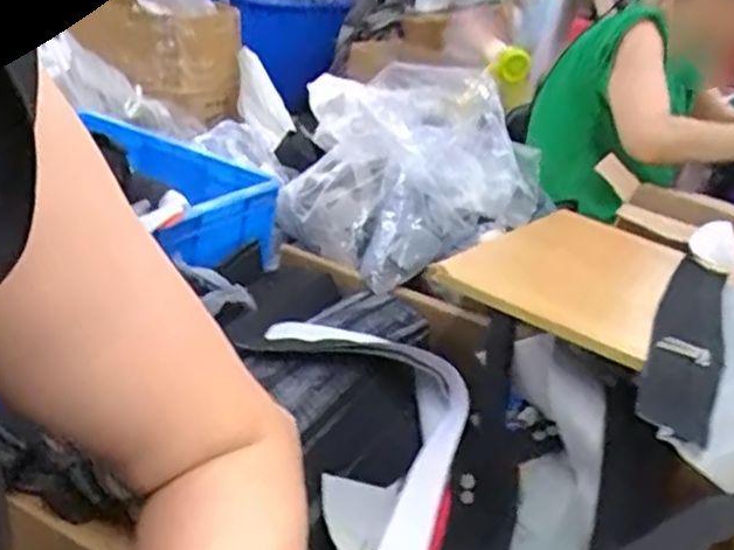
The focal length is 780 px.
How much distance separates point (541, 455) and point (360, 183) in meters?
0.48

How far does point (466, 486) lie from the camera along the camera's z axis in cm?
65.1

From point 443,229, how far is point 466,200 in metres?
0.07

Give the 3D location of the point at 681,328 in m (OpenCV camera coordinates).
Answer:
(0.263, 0.045, 0.649)

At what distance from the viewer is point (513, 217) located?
0.99 m

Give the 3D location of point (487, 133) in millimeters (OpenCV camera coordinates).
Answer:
(147, -172, 946)

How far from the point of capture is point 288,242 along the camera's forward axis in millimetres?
1015

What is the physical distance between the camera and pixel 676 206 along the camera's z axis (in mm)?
1179

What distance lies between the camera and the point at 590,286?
73.6 cm

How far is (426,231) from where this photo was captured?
922mm

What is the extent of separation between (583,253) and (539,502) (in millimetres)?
338

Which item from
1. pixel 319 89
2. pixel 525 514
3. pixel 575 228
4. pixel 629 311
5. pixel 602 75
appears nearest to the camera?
pixel 525 514

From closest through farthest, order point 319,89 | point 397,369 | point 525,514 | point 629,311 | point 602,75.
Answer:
point 525,514, point 629,311, point 397,369, point 602,75, point 319,89

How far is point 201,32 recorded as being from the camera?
213.5cm

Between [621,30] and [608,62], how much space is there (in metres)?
0.05

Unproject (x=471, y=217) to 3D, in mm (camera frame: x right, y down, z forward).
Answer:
(132, -72, 982)

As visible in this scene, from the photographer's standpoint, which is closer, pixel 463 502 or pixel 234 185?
pixel 463 502

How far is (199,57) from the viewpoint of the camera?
210.3cm

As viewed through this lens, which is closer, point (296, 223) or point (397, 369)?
point (397, 369)

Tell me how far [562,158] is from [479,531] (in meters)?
0.83

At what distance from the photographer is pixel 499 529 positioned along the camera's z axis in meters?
0.60

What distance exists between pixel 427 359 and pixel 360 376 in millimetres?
60

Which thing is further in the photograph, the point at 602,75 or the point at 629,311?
the point at 602,75
